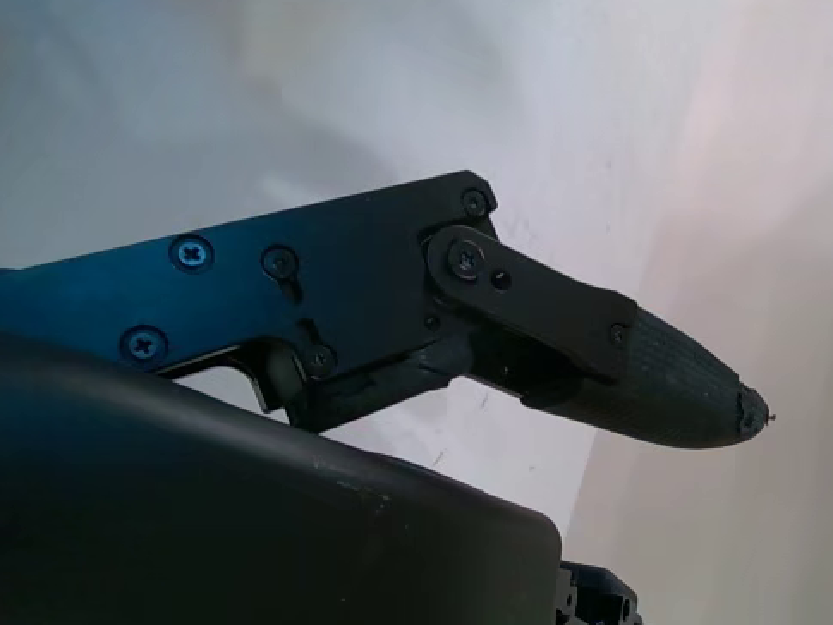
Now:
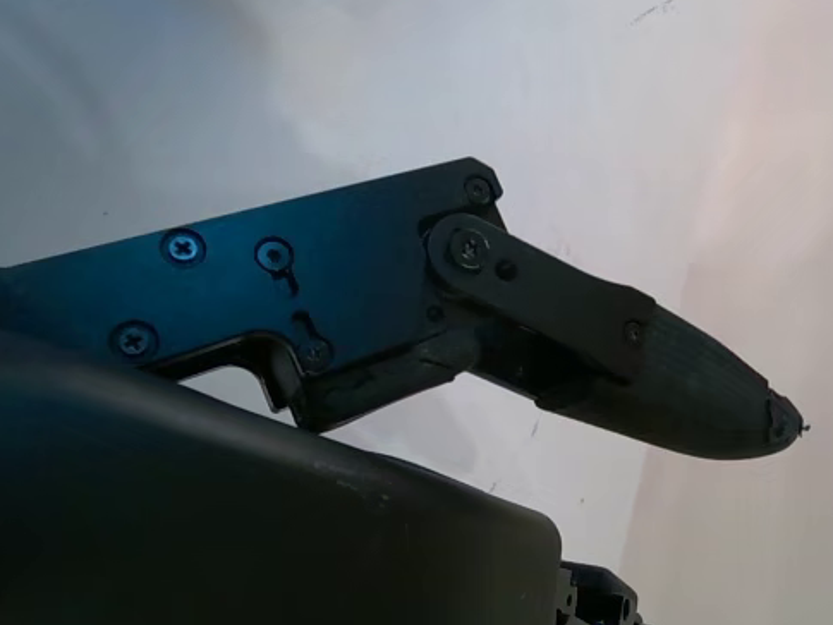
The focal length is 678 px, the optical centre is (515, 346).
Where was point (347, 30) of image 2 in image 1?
[300, 2]
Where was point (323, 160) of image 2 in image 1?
[272, 136]
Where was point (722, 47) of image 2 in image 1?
[699, 19]
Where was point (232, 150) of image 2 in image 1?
[176, 126]
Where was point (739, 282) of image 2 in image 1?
[706, 255]
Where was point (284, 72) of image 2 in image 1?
[232, 46]
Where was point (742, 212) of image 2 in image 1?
[714, 184]
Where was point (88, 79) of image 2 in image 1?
[22, 53]
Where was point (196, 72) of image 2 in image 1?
[138, 46]
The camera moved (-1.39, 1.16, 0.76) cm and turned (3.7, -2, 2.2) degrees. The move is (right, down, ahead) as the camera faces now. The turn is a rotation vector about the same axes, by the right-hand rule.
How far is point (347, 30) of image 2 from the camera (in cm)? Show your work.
Match in image 1: (300, 2)
Lens distortion: small
Without the rotation = (300, 2) rotated by (-3.7, 2, -2.2) degrees = (320, 66)
Shift in y = 66 - 30 = 36 px
Pixels from centre = 66 - 346 = -280 px
Depth = (focal length * move down - pixels from centre * move ahead) / shift = (678 * 1.16 - (-280) * 0.76) / 36 = (786.48 - (-212.8)) / 36 = 999.28 / 36 = 27.8 cm
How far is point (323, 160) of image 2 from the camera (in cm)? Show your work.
Match in image 1: (272, 136)
Lens distortion: small
Without the rotation = (272, 136) rotated by (-3.7, 2, -2.2) degrees = (295, 194)
Shift in y = 194 - 160 = 34 px
Pixels from centre = 194 - 346 = -152 px
Depth = (focal length * move down - pixels from centre * move ahead) / shift = (678 * 1.16 - (-152) * 0.76) / 34 = (786.48 - (-115.52)) / 34 = 902 / 34 = 26.5 cm
